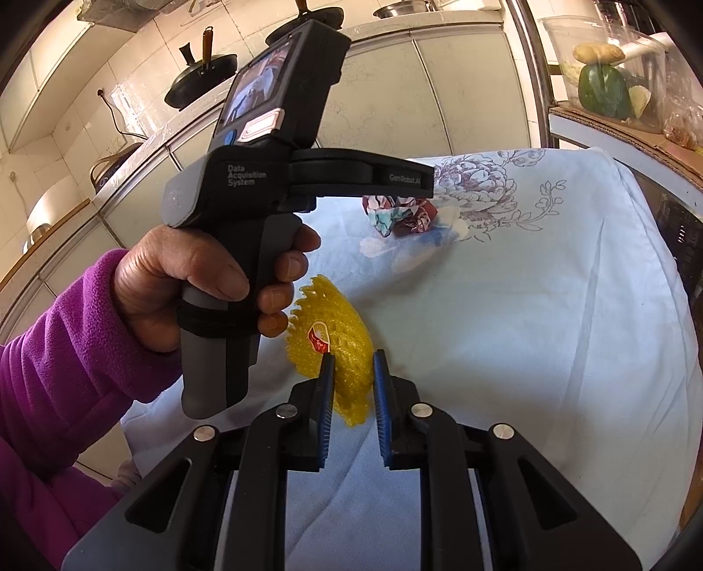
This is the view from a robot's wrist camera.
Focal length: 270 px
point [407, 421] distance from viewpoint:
7.7 cm
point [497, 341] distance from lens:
13.3 cm
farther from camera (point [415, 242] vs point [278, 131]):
point [415, 242]
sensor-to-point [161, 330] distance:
11.9 cm
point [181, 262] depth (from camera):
8.9 cm
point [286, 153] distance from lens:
9.3 cm
